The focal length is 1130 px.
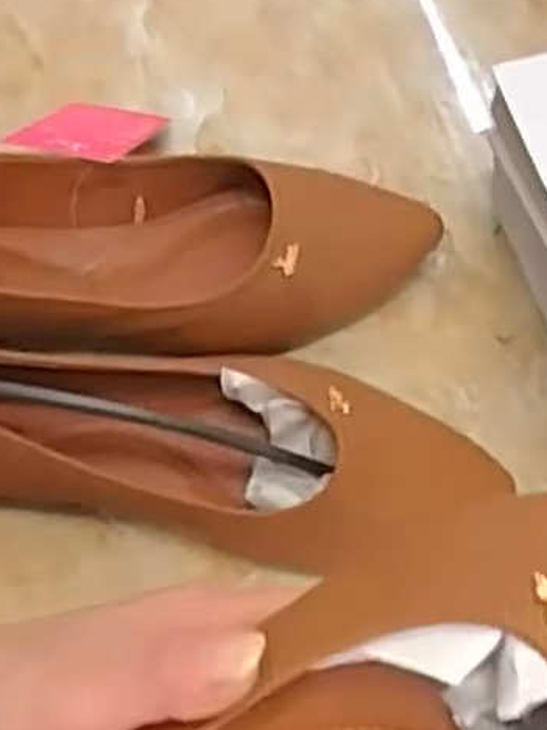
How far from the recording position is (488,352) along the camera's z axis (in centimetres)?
49.1

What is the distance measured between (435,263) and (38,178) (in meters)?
0.179

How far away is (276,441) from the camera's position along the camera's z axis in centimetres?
43.5

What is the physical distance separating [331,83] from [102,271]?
16.2 centimetres

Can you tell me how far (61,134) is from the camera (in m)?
0.497

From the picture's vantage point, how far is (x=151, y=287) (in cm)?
49.3

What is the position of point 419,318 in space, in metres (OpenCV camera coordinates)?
(0.065, -0.021, 0.501)

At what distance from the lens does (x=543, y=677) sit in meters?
0.252

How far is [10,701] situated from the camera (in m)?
0.287

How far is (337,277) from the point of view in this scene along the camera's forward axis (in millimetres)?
469

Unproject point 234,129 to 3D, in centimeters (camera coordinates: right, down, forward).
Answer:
(-1.9, -11.3, 53.5)

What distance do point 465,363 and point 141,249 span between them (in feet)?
0.494

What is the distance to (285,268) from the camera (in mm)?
459

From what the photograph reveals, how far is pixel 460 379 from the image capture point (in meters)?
0.488

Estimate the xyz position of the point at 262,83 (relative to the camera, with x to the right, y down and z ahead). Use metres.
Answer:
(-0.005, -0.138, 0.541)
